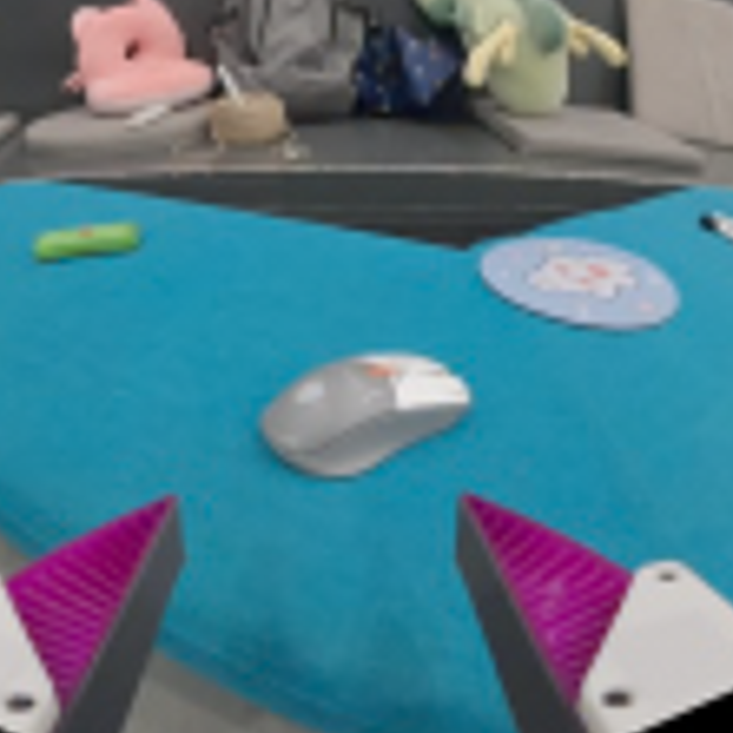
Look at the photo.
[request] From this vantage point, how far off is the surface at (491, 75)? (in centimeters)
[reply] 110.1 cm
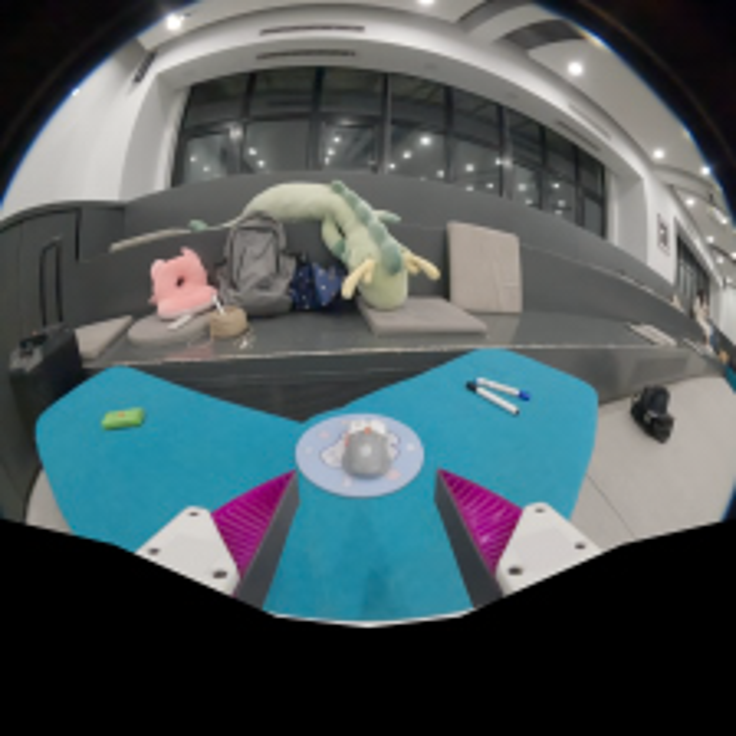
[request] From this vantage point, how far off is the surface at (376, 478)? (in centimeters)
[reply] 38.7 cm
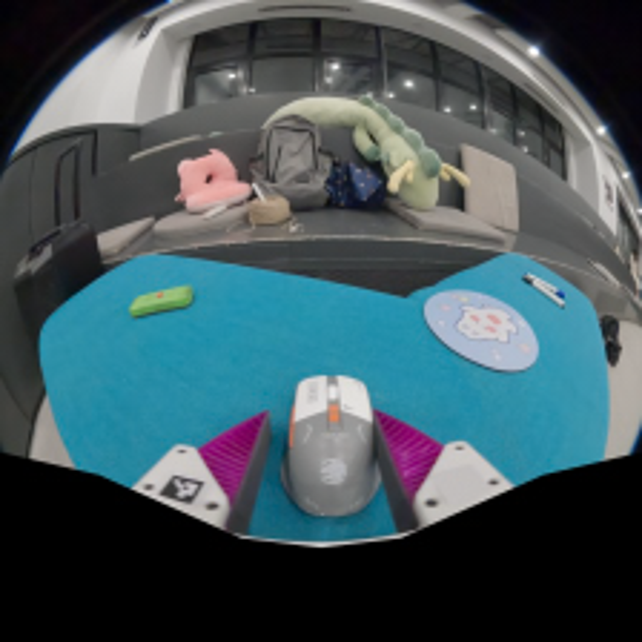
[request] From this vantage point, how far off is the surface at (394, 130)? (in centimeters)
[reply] 81.1 cm
